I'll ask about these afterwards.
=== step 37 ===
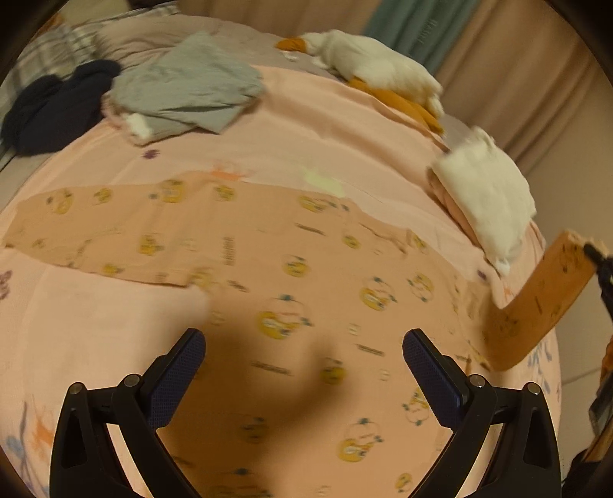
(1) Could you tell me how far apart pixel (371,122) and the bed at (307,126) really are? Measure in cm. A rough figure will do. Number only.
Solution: 13
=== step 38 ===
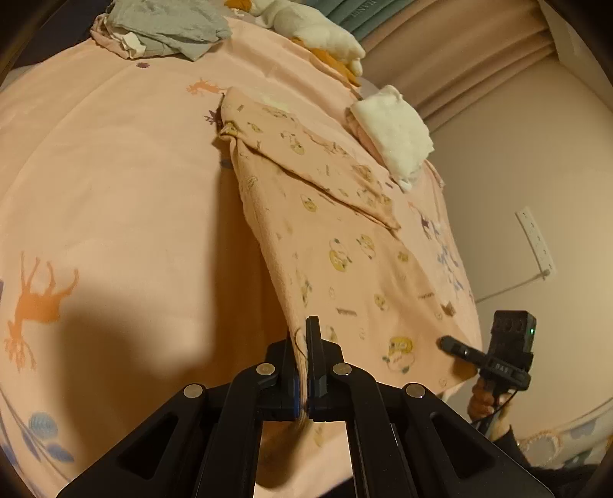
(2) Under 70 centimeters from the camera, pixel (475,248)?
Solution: No
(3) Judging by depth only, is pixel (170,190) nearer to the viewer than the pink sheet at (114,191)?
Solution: No
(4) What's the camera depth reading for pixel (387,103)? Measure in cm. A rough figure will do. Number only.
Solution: 54
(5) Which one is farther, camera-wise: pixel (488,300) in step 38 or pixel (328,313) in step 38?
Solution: pixel (488,300) in step 38
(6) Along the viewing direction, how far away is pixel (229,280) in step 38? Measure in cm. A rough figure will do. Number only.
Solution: 19
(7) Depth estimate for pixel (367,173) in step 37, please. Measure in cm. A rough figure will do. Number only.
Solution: 39
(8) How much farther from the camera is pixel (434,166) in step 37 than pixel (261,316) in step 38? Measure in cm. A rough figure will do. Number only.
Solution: 21
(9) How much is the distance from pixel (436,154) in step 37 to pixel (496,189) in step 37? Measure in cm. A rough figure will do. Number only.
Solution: 16
